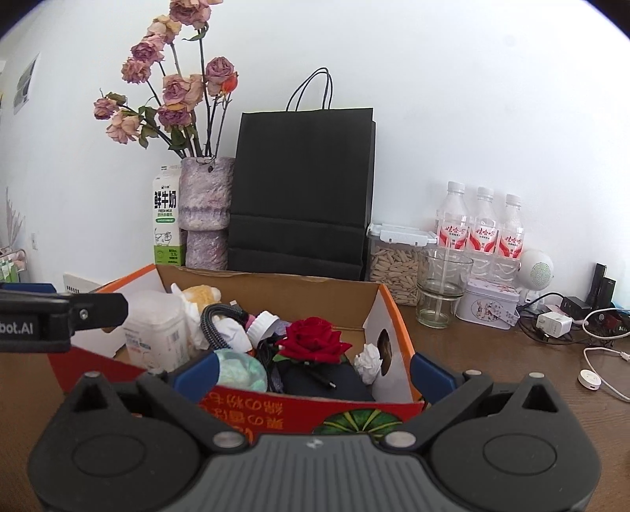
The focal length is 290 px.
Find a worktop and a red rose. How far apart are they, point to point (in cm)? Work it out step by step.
Worktop: pixel (492, 354), depth ≈ 34.6 cm
Red rose: pixel (313, 341), depth ≈ 23.2 cm
Offset in the image plane ≈ 25.2 cm
Depth offset = 34.6 − 23.2 = 11.4 cm
Straight-line distance = √(offset in the image plane² + depth offset²) = √(25.2² + 11.4²) = 27.7 cm
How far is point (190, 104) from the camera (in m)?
0.414
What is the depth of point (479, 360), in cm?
33.2
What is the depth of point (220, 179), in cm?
52.4
